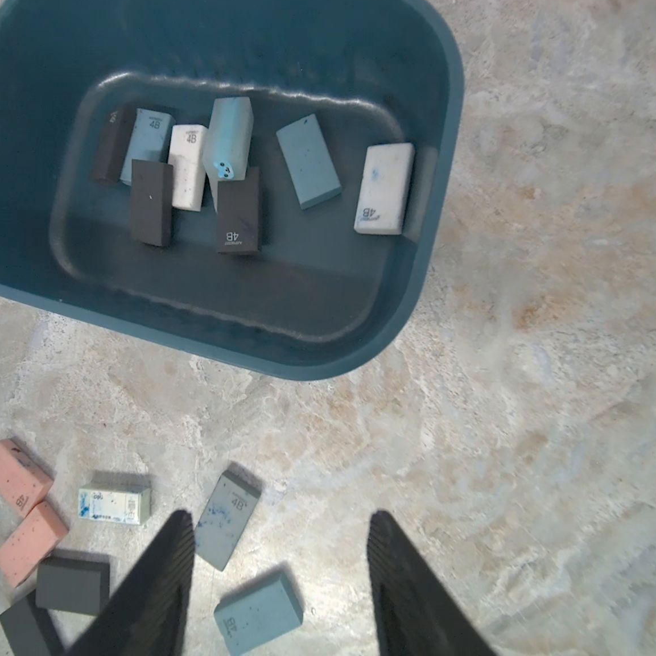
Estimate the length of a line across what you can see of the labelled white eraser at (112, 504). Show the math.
Actual span ~ 4.5 cm
Opposite edges: (78, 504), (149, 505)
Span in pixels = sqrt((149 - 78)**2 + (505 - 504)**2) = 71 px
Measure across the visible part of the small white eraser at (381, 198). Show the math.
Actual span ~ 4.6 cm
Opposite edges: (376, 234), (391, 144)
Span in pixels = sqrt((391 - 376)**2 + (234 - 144)**2) = 91 px
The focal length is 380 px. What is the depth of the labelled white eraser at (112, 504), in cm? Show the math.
Distance = focal length * actual span / span in pixels = 380 * 4.5 / 71 = 24.1 cm
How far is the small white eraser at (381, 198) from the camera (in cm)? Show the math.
Distance = focal length * actual span / span in pixels = 380 * 4.6 / 91 = 19.2 cm
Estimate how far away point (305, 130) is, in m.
0.22
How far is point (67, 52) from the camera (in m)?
0.23
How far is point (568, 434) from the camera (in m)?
0.19
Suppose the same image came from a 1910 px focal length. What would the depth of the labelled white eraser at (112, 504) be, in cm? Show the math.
Distance = focal length * actual span / span in pixels = 1910 * 4.5 / 71 = 121.1 cm
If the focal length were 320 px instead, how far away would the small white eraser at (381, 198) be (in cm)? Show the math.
Distance = focal length * actual span / span in pixels = 320 * 4.6 / 91 = 16.2 cm
